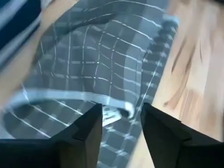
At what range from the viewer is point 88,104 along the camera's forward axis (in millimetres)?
303

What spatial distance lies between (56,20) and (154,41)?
257 mm

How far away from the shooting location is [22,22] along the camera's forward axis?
286 millimetres

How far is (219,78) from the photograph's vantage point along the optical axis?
0.393 metres

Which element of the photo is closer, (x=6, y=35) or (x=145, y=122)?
(x=145, y=122)

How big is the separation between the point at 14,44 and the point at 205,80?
44.6 cm

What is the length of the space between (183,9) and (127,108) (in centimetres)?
40.8

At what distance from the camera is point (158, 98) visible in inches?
13.38

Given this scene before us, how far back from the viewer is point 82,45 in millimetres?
360

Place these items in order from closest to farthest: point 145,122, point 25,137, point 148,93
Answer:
point 145,122 < point 25,137 < point 148,93

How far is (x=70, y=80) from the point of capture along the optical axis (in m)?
0.323

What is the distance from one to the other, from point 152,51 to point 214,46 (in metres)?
0.196

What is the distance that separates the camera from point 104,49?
37.3 centimetres

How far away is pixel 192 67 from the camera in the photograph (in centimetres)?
39.5

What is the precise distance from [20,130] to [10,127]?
1.9cm

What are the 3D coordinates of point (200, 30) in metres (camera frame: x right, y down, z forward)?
(0.266, -0.159, 0.466)

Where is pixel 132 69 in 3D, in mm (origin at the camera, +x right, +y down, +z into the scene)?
(49, -35, 364)

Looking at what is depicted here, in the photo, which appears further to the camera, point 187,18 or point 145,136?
point 187,18

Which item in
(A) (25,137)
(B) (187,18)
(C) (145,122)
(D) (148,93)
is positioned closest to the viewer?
(C) (145,122)

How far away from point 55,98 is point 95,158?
0.800ft

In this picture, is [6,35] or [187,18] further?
[187,18]

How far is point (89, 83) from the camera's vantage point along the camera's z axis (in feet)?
1.070

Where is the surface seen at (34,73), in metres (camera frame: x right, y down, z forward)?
(-0.167, -0.022, 0.315)
